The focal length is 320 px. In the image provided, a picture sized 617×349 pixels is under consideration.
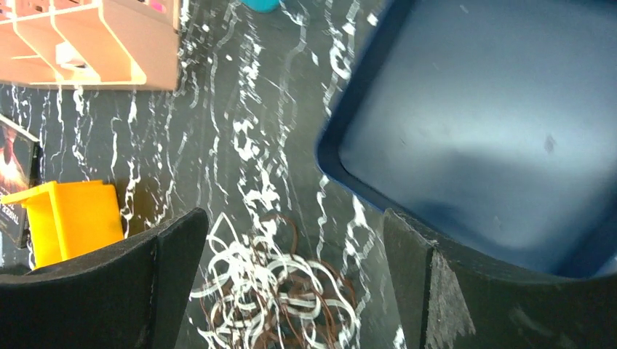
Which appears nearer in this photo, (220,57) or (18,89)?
(220,57)

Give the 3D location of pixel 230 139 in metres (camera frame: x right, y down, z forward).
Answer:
(-0.085, -0.041, 0.341)

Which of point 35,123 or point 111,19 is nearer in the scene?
point 111,19

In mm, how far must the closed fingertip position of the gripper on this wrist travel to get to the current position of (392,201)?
140

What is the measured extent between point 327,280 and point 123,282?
0.239 m

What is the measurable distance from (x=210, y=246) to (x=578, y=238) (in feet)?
1.102

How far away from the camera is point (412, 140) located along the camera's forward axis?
255mm

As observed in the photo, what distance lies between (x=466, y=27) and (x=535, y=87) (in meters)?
0.066

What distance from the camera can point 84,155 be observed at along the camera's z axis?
46.7 centimetres

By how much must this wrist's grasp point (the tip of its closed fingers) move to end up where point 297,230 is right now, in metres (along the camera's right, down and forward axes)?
(-0.004, 0.035, 0.162)

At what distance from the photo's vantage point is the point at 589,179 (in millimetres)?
206

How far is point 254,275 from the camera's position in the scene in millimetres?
339

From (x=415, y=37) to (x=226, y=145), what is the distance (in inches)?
8.36

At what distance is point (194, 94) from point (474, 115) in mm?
288

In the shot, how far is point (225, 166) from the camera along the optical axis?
347 mm

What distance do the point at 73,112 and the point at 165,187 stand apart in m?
0.222

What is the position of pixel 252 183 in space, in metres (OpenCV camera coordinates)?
(-0.059, 0.006, 0.331)

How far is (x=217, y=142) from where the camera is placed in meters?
0.349

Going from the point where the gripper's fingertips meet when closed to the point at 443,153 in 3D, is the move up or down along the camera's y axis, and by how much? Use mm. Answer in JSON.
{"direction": "up", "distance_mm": 36}

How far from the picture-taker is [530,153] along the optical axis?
8.65 inches

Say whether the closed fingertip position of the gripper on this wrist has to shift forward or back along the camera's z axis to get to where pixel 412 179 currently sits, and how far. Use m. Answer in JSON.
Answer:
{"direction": "forward", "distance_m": 0.108}

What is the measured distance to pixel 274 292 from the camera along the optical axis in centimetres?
32.8

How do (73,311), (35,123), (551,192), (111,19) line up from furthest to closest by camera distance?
(35,123)
(111,19)
(551,192)
(73,311)

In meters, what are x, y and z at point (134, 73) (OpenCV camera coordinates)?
(-0.223, -0.133, 0.399)

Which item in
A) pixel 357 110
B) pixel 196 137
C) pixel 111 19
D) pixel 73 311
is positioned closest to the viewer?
pixel 73 311

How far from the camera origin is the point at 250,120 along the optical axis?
0.327 metres

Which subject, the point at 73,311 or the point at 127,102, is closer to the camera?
the point at 73,311
